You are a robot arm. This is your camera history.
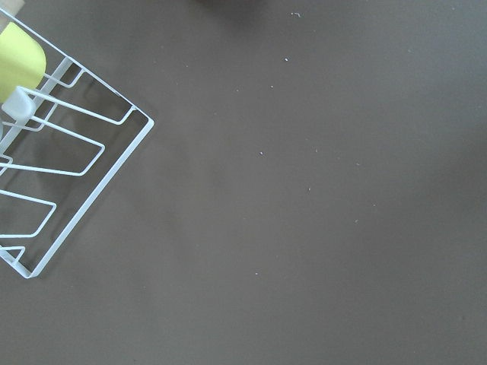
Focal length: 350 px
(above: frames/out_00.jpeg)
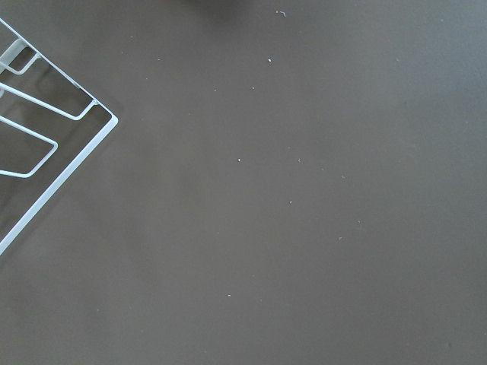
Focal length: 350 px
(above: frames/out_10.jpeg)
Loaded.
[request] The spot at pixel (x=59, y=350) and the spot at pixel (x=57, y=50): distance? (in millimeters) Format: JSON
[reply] {"value_mm": 298}
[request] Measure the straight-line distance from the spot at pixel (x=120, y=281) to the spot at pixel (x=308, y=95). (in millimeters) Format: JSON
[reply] {"value_mm": 262}
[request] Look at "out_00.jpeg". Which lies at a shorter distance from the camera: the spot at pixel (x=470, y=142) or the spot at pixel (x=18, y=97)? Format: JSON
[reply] {"value": "spot at pixel (x=18, y=97)"}
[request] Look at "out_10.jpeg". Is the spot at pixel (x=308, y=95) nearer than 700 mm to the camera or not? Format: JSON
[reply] {"value": true}
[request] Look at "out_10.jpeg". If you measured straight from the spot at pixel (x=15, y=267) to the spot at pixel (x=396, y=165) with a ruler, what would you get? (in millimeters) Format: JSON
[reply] {"value_mm": 388}
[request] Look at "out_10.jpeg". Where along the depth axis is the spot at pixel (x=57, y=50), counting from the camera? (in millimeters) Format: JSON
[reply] {"value_mm": 366}
